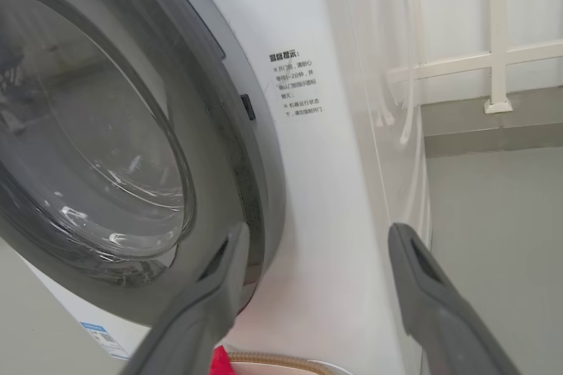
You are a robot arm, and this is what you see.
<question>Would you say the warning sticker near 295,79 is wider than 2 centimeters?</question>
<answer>yes</answer>
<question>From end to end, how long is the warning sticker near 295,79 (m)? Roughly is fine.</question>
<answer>The estimated length of the warning sticker near 295,79 is 0.05 meters.</answer>
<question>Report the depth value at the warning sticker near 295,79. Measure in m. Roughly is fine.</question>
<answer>The camera sees the warning sticker near 295,79 at a depth of 0.25 meters.</answer>
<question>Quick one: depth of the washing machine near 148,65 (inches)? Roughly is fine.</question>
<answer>The camera is separated from the washing machine near 148,65 by 9 inches.</answer>
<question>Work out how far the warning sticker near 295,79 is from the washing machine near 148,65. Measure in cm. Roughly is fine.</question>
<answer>The 3D distance between the warning sticker near 295,79 and the washing machine near 148,65 comes to 10 centimeters.</answer>
